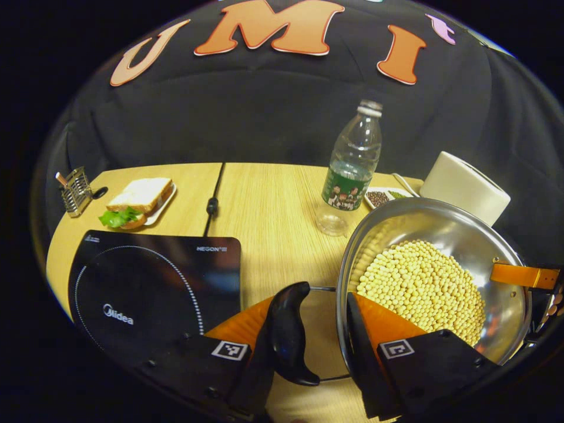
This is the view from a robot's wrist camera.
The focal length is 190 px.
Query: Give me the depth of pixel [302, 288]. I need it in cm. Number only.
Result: 13.7
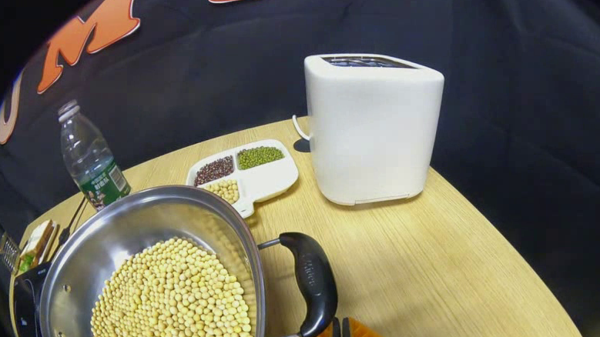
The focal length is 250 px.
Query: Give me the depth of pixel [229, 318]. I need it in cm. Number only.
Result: 15.0
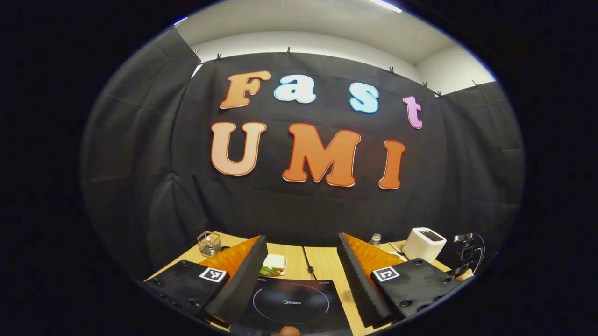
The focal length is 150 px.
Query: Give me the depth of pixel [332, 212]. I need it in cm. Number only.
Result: 70.4
